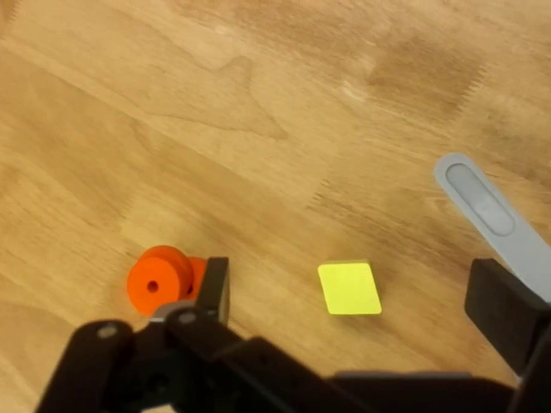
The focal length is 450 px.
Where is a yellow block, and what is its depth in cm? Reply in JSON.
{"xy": [344, 275], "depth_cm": 24.7}
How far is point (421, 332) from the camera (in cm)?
26.9
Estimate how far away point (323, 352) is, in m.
0.28
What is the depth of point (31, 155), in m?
0.33
